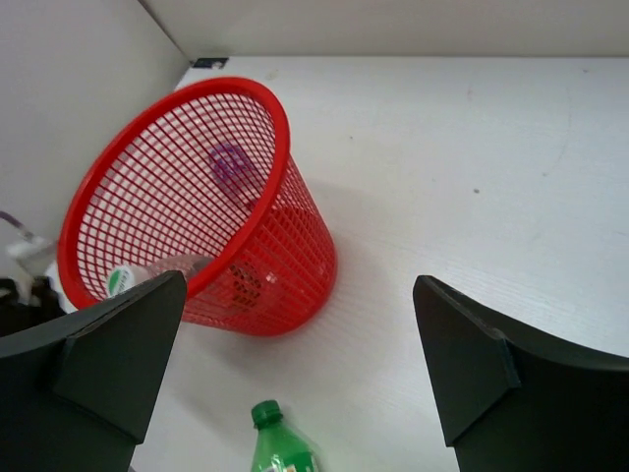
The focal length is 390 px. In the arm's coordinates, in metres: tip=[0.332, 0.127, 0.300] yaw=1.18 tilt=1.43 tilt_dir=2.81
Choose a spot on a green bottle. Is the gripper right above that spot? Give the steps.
Green bottle: at (282, 451)
Spot straight below the gripper: (422, 397)
Offset right in the image ≈ -0.130 m
Offset up in the image ≈ -0.048 m
Image right, in the arm's axes = (cos(yaw), sin(yaw)) = (cos(1.18), sin(1.18)) = (0.381, 0.925)
Image up, in the arm's axes = (-sin(yaw), cos(yaw)) = (-0.925, 0.381)
Move = offset right · image right + offset up · image up = -0.130 · (0.381, 0.925) + (-0.048) · (-0.925, 0.381) = (-0.005, -0.139) m
Target = tip + move = (0.332, 0.127) + (-0.005, -0.139) = (0.327, -0.012) m
Distance to move = √((-0.005)² + (-0.139)²) = 0.139 m
Lined up (within 0.02 m)? 0.139 ≥ 0.02, so no
